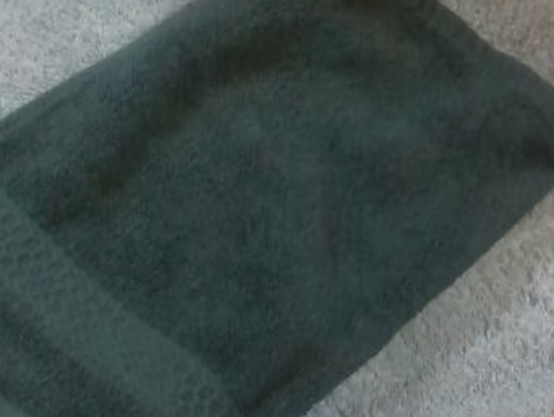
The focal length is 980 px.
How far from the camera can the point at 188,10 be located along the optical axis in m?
0.38

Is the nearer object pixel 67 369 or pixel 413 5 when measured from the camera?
pixel 67 369

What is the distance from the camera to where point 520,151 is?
412mm

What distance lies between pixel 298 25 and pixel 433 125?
0.07 meters

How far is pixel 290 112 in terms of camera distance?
0.38 m

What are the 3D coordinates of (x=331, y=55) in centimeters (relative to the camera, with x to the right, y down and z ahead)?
(2.2, -6.0, 39.8)

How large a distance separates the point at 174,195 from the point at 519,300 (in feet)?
0.49

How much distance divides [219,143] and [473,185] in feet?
0.35

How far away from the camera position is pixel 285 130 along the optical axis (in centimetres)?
38.0

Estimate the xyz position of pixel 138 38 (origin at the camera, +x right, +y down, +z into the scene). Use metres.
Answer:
(-0.051, -0.063, 0.376)

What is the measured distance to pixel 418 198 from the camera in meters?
0.39

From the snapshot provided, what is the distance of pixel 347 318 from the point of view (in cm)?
35.9

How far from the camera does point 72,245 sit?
0.34 m

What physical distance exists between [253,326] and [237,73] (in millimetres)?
99

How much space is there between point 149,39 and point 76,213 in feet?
0.24

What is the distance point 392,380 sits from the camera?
367 mm

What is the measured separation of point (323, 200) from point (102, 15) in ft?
0.35

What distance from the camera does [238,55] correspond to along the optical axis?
38.2 centimetres

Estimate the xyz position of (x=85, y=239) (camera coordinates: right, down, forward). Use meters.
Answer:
(-0.065, 0.011, 0.339)
